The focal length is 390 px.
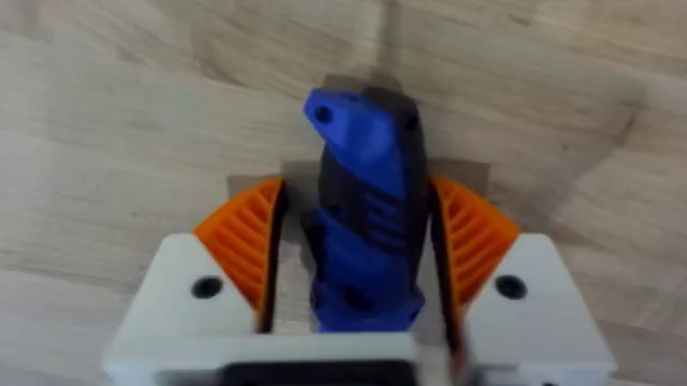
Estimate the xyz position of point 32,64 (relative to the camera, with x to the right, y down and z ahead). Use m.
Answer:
(-0.137, -0.054, 0.171)

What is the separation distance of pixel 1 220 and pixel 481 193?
0.826 feet

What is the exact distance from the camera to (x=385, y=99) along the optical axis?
0.171 meters

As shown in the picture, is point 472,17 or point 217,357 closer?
point 217,357

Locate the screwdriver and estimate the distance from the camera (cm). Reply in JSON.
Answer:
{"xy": [360, 216], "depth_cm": 17.7}

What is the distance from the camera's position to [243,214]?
0.588 ft

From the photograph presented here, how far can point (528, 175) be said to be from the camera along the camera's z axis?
0.190 m

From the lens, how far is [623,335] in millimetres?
238

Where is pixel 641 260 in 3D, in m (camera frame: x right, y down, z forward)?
(0.158, 0.039, 0.211)

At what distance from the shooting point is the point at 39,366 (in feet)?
0.864

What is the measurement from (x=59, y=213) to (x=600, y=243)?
286mm

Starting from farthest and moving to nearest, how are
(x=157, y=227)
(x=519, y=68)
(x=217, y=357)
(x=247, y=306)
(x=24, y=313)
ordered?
(x=24, y=313), (x=157, y=227), (x=519, y=68), (x=247, y=306), (x=217, y=357)

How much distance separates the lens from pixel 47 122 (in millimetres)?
183

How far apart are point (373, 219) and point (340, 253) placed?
2.4 cm

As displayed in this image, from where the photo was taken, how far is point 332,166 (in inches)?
6.82

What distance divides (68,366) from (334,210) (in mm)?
228

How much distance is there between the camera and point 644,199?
0.194 meters

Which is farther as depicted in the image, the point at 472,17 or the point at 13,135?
the point at 13,135
